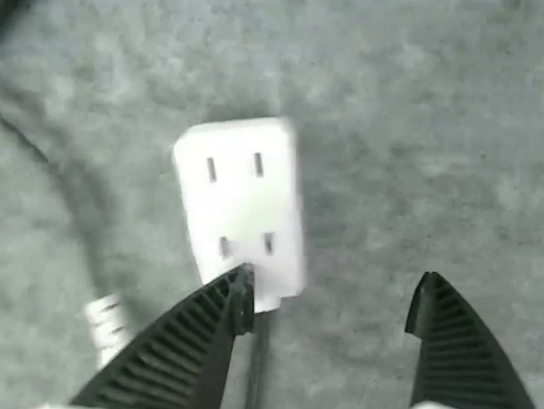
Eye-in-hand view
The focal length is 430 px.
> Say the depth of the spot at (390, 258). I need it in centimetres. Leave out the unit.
14.4
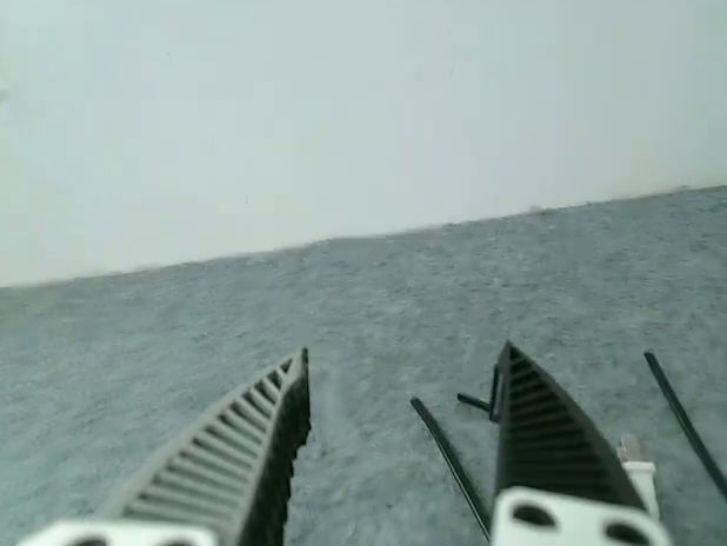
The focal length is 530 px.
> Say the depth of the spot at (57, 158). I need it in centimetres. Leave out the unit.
47.2
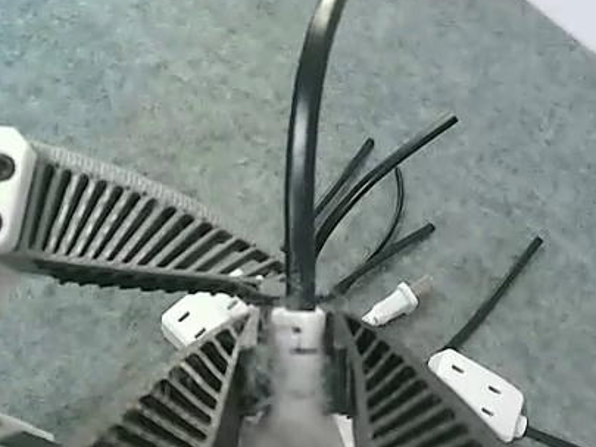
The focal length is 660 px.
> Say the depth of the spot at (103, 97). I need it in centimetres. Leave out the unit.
42.6
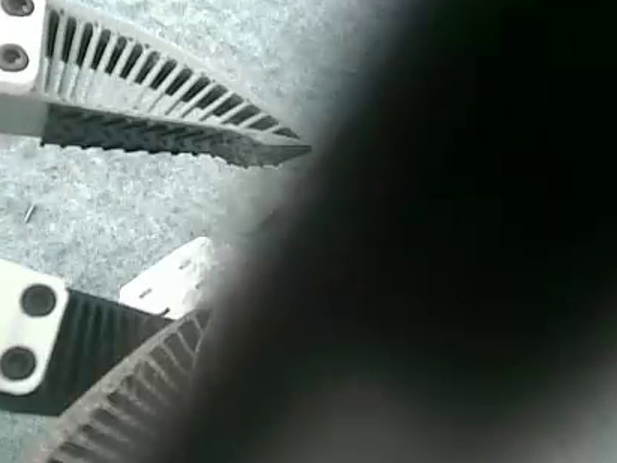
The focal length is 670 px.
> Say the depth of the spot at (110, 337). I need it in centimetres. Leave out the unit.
11.5
